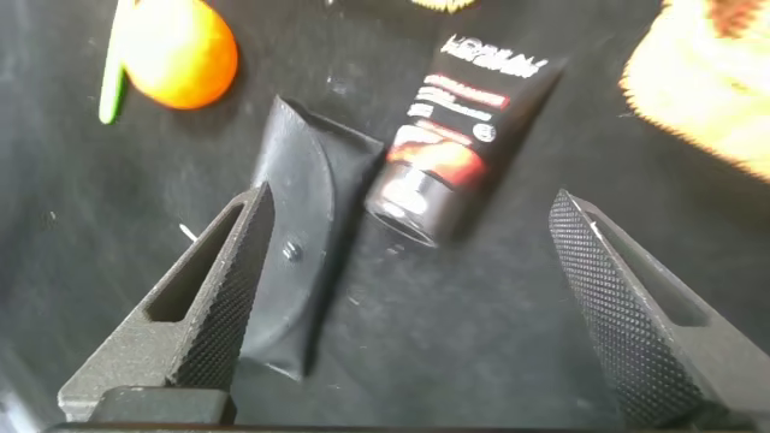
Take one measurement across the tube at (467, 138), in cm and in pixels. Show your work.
Real span ≈ 5.6 cm
Endpoints: (410, 107), (499, 156)
Span in the image = √((499 − 410)² + (156 − 107)²) = 102 px
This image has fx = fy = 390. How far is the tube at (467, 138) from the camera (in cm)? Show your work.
Distance from the camera = focal length × real span ÷ span in the image = 390 × 5.6 ÷ 102 = 21.4 cm
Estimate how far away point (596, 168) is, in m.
0.210
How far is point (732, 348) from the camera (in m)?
0.078
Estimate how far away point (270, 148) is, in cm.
23.5
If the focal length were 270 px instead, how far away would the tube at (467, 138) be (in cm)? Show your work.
Distance from the camera = focal length × real span ÷ span in the image = 270 × 5.6 ÷ 102 = 14.8 cm
